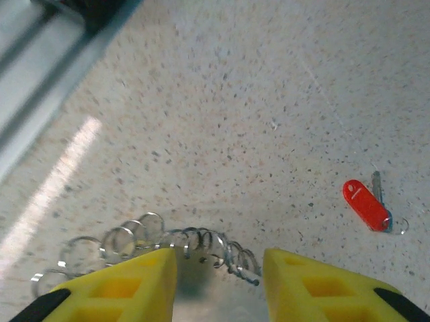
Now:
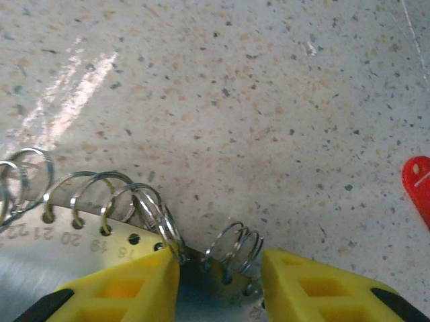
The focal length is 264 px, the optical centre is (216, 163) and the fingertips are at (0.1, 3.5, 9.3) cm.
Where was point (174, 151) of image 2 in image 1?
[205, 195]
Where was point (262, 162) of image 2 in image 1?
[256, 194]
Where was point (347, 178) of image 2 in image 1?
[308, 198]
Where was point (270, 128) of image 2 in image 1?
[257, 174]
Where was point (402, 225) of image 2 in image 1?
[350, 224]
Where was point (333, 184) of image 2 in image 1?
[301, 203]
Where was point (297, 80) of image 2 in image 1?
[269, 145]
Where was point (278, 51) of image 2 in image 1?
[255, 130]
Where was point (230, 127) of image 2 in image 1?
[235, 177]
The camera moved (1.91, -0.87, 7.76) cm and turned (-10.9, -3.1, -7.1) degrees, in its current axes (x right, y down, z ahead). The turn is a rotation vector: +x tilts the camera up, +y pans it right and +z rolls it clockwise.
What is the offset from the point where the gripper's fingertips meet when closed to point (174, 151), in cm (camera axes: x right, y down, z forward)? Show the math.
Same point in image 1: (205, 195)
Lens distortion: small
Without the rotation = (205, 195) rotated by (10.9, 3.1, 7.1) degrees = (219, 144)
Disparity in x = 219 - 174 = 45 px
Pixels from centre = 219 - 216 = 3 px
Depth = (focal length * move right - pixels from centre * move ahead) / disparity = (264 * 1.91 - 3 * 7.76) / 45 = (504.24 - 23.28) / 45 = 480.96 / 45 = 10.7 cm
Right of the camera = (x - centre x) * depth / focal length = (174 - 216) * 10.7 / 264 = -1.7 cm
Down from the camera = (y - centre y) * depth / focal length = (151 - 163) * 10.7 / 264 = -0.5 cm
Offset = (right, down, depth) - fingertips = (-1.7, -0.5, 10.7) - (0.1, 3.5, 9.3) = (-1.8, -4.0, 1.4) cm
Between the fingers? no
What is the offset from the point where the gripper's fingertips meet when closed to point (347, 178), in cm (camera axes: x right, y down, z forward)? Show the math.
Same point in image 1: (308, 198)
Lens distortion: small
Without the rotation = (308, 198) rotated by (10.9, 3.1, 7.1) degrees = (321, 160)
Disparity in x = 321 - 347 = -26 px
Pixels from centre = 321 - 216 = 105 px
Depth = (focal length * move right - pixels from centre * move ahead) / disparity = (264 * 1.91 - 105 * 7.76) / (-26) = (504.24 - 814.8) / (-26) = -310.56 / (-26) = 11.9 cm
Right of the camera = (x - centre x) * depth / focal length = (347 - 216) * 11.9 / 264 = 5.9 cm
Down from the camera = (y - centre y) * depth / focal length = (178 - 163) * 11.9 / 264 = 0.7 cm
Offset = (right, down, depth) - fingertips = (5.9, 0.7, 11.9) - (0.1, 3.5, 9.3) = (5.8, -2.8, 2.6) cm
Between the fingers? no
